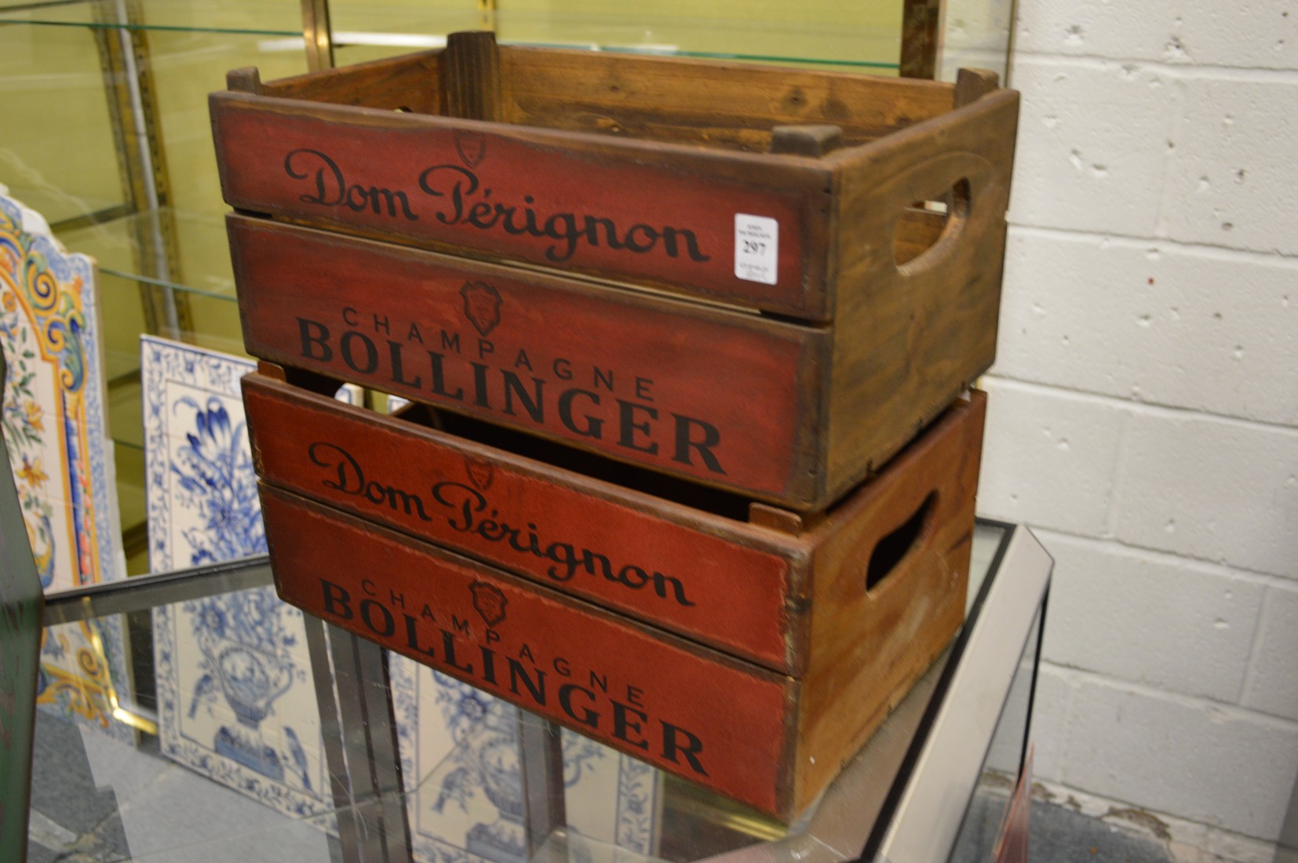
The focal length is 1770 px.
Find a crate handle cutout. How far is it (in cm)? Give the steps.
Location: (900, 543)
Endpoints: (866, 589), (936, 492)
Size in pixels = sqrt((936 - 866)^2 + (589 - 492)^2) = 120 px
True size: about 9.4 cm
Distance from the camera = focal length * true size / size in pixels = 1770 * 9.4 / 120 = 138.7 cm
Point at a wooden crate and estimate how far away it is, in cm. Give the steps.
Location: (647, 222)
Endpoints: (224, 190), (997, 293)
Size in pixels = sqrt((997 - 224)^2 + (293 - 190)^2) = 780 px
True size: about 52.5 cm
Distance from the camera = focal length * true size / size in pixels = 1770 * 52.5 / 780 = 119.1 cm
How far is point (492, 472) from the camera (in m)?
1.267
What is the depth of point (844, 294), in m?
1.093
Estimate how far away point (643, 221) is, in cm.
113.6
